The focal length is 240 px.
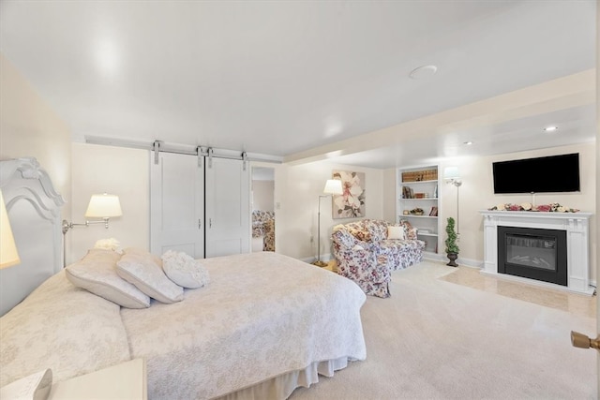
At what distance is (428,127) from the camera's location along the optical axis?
2.54m

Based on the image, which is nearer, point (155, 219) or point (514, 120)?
point (514, 120)

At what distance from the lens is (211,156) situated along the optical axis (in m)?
4.00

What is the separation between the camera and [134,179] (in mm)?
3436

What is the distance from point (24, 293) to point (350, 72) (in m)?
2.45

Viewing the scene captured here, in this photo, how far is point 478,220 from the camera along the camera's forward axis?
184 inches

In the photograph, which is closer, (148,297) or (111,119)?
(148,297)

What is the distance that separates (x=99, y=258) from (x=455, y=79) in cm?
284

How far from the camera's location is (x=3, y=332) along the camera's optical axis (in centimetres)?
93

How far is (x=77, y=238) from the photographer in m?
3.09

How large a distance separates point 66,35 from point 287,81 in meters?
1.27

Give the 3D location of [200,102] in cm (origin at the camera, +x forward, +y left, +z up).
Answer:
(220, 91, 89)

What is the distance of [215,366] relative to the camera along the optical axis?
1296 millimetres

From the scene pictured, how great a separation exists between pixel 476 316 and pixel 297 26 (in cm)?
334

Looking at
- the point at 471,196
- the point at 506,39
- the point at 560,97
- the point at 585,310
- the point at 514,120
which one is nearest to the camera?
the point at 506,39

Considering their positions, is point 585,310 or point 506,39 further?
point 585,310

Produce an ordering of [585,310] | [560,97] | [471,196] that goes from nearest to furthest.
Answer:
[560,97]
[585,310]
[471,196]

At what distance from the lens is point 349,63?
5.16 feet

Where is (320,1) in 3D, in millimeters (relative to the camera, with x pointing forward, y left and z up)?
(1099, -92, 908)

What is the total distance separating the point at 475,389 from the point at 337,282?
1.19 m

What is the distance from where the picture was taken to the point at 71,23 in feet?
3.98

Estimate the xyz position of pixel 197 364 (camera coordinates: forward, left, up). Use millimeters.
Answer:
(1238, 529, -850)

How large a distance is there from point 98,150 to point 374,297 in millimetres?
4204
